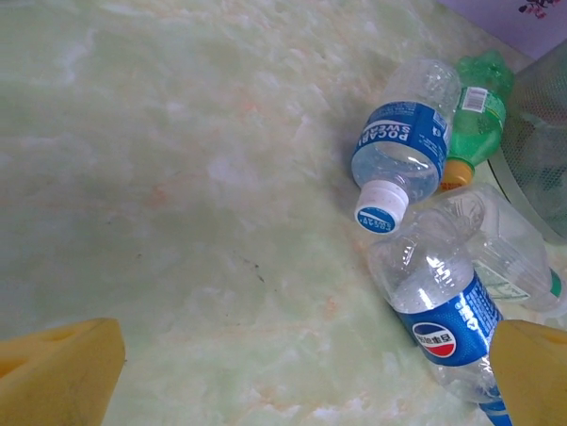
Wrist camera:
Would pushing the Pocari bottle located at x=398, y=159 to the right, as seen from the camera, move it toward the green bottle located at x=486, y=77? Yes.
Which direction, right or left from the camera's perspective, does the white cap located at x=381, y=204 travel if someone pushes it directly toward the green bottle located at x=486, y=77? Right.
Scanning upward from the bottom edge of the image, which of the green bottle located at x=486, y=77 or the white cap located at x=381, y=204 do you hit first? The white cap.
Cutting a taut straight cable from the camera to each object, which object, the white cap located at x=381, y=204 or the green bottle located at x=486, y=77, gets the shorter cable? The white cap.
In a list sorted by increasing x-coordinate, would an object exactly at the image centre come before or after the white cap located at x=381, y=204? Before.
